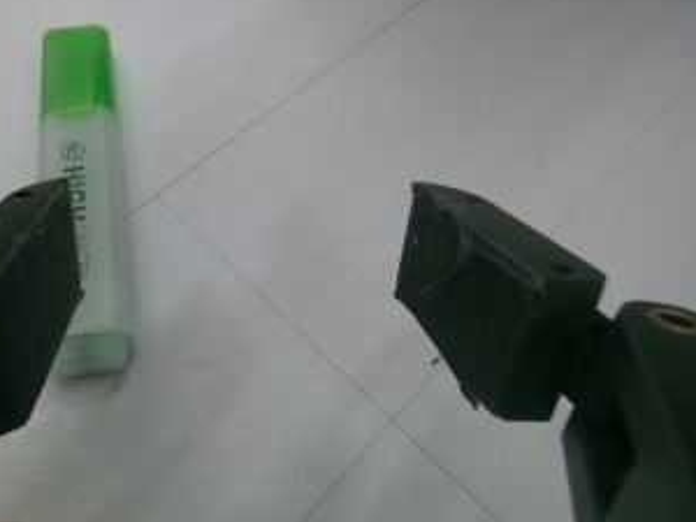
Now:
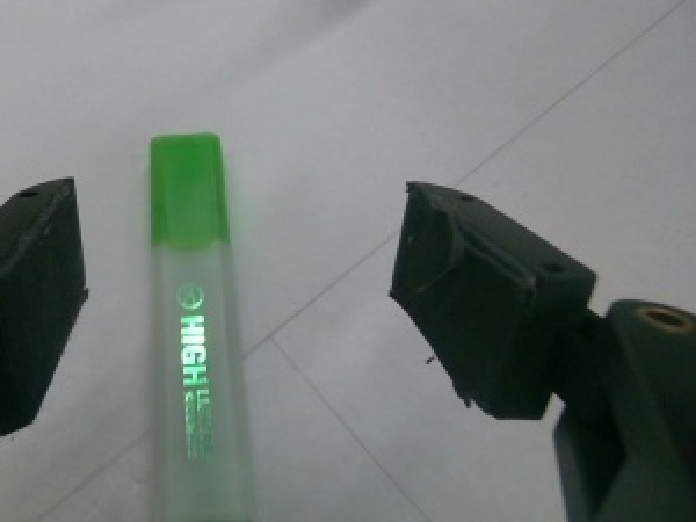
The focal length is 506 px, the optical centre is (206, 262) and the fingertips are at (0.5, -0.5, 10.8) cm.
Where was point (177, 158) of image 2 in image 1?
[66, 46]
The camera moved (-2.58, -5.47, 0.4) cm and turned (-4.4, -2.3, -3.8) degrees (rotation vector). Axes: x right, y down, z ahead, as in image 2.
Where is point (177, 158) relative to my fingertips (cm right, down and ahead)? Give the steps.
Match in image 1: (66, 46)
Lens distortion: small
Corrected for the turn = (66, 46) rotated by (4.4, 2.3, 3.8) degrees = (99, -8)
Shift in y = -8 - 158 = -166 px
Pixels from centre = -8 - 262 = -270 px
Depth = (focal length · move down - pixels from centre · move ahead) / shift = (506 · (-5.47) - (-270) · 0.4) / (-166) = (-2767.82 - (-108)) / (-166) = -2659.82 / (-166) = 16.0 cm
Right of the camera = (x - centre x) · depth / focal length = (177 - 206) · 16.0 / 506 = -0.9 cm
Down from the camera = (y - centre y) · depth / focal length = (158 - 262) · 16.0 / 506 = -3.3 cm
From the fingertips = (right, down, depth) - fingertips = (-0.9, -3.3, 16.0) - (0.5, -0.5, 10.8) = (-1.4, -2.8, 5.2) cm
Between the fingers? no
